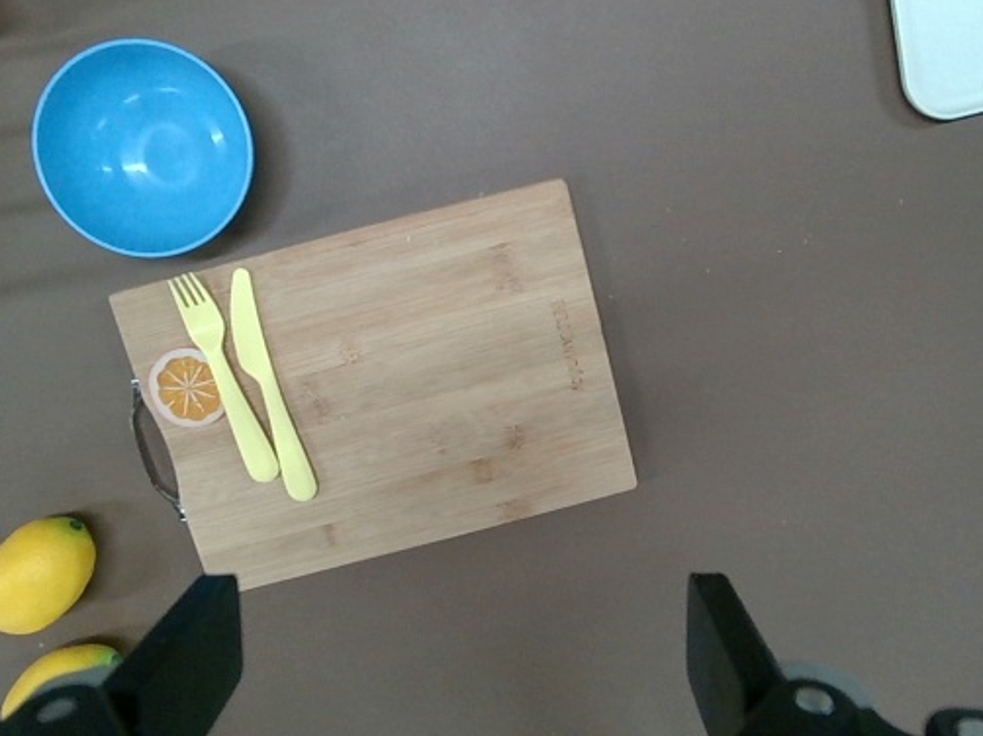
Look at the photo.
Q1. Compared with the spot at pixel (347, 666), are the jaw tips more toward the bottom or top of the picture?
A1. top

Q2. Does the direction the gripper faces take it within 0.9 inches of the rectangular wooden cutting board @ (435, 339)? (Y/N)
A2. N

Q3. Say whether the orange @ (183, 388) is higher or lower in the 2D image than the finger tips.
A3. higher

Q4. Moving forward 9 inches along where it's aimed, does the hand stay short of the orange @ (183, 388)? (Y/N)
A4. Y

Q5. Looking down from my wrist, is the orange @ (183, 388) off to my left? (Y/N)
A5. Y

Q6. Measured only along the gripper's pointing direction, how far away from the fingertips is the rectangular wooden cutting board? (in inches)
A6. 15.1 inches

